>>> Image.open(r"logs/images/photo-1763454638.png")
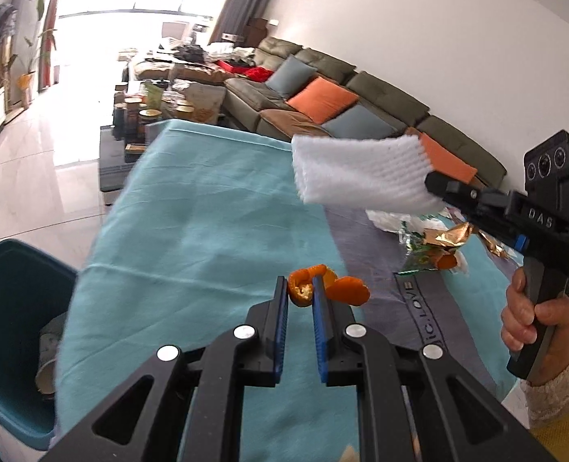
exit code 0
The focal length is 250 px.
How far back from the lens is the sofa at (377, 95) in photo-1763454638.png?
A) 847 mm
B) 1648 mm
B
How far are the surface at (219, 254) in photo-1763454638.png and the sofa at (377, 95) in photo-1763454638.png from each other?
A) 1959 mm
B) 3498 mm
A
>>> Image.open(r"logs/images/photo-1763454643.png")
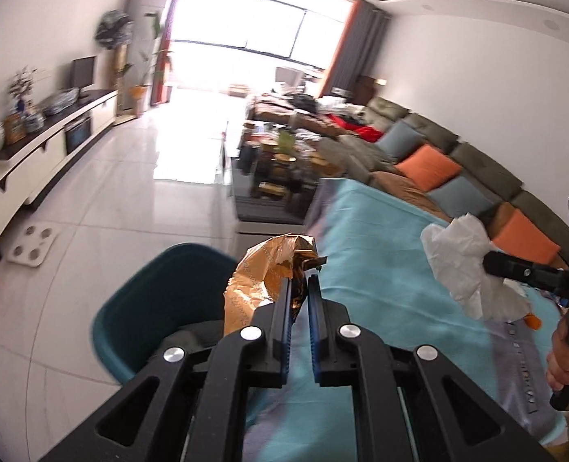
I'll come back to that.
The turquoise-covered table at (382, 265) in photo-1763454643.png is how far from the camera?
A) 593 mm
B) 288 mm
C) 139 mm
B
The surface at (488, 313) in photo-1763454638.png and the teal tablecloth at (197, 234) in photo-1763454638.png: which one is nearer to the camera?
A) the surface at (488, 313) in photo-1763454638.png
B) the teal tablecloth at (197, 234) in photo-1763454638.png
B
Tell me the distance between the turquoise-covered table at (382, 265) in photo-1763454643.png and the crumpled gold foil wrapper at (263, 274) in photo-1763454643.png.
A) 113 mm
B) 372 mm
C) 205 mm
C
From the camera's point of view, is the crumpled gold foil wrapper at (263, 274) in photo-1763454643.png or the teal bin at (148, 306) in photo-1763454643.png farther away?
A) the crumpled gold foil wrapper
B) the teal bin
B
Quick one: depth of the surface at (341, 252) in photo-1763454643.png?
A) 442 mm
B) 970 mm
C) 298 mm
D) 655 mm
C
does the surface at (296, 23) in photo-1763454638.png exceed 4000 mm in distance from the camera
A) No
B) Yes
A
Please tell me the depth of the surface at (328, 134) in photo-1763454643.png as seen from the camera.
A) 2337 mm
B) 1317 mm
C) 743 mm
A
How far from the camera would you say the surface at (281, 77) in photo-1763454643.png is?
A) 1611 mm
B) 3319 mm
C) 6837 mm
B
